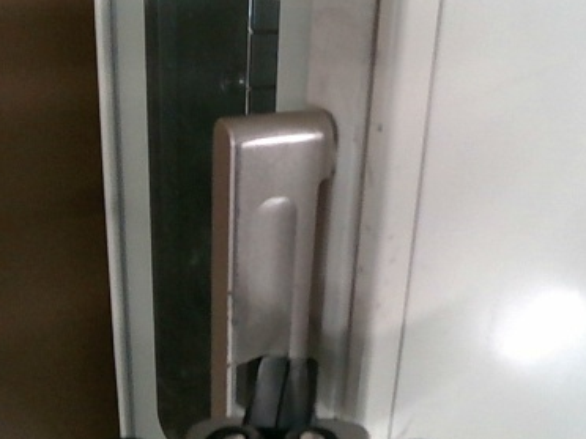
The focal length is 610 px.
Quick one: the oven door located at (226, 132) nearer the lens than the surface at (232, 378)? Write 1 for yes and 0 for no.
1
